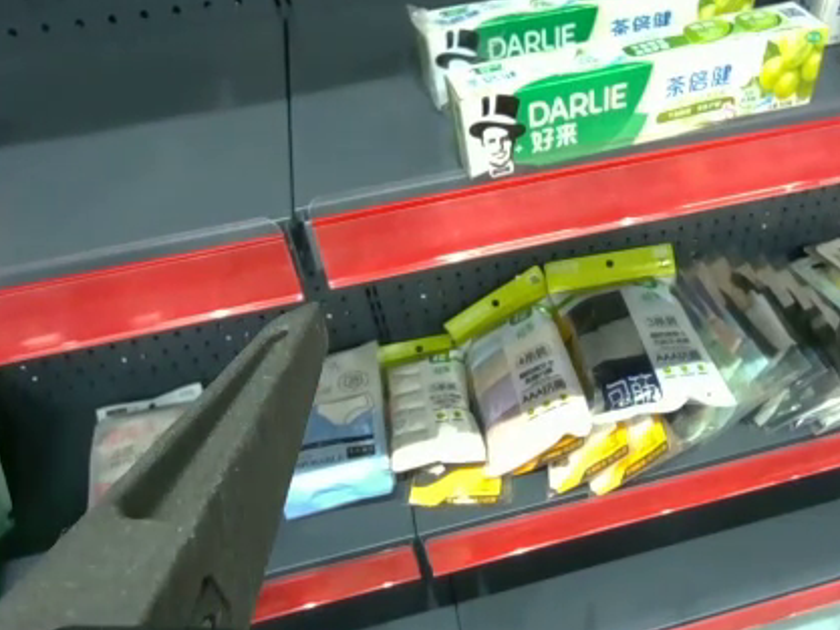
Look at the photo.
Would the white-green pack at x=550, y=109 make it through a 7.3 cm-wide passage? (Y/N) -> Y
